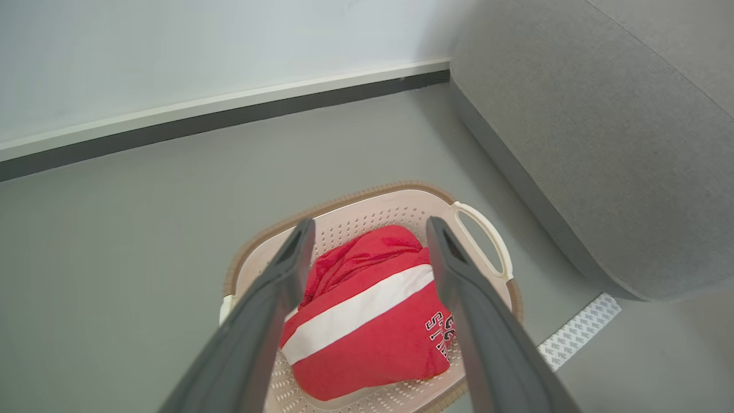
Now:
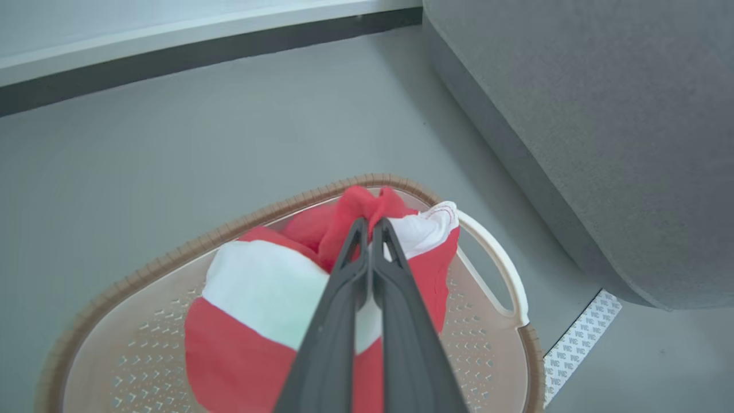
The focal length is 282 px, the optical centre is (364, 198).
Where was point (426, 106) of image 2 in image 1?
[452, 143]
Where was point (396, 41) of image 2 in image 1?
[430, 95]
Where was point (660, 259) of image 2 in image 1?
[628, 251]
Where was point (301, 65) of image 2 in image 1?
[358, 112]
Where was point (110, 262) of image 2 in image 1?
[230, 236]
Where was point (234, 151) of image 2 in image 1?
[311, 170]
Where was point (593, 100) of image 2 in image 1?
[566, 136]
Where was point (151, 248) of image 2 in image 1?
[256, 229]
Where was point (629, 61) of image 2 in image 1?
[586, 109]
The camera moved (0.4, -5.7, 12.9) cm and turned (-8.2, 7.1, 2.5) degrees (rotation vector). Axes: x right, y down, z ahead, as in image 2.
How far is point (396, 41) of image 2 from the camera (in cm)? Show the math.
Match in image 1: (430, 95)
Lens distortion: small
Without the rotation = (430, 95) rotated by (8.2, -7.1, -2.5) degrees = (391, 47)
Disparity in y = 47 - 41 = 6 px, too small to triangulate
Depth by eye ≈ 52.2 cm
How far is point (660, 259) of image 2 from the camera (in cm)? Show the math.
Match in image 1: (628, 251)
Lens distortion: too large to triangulate
Depth by eye ≈ 25.5 cm
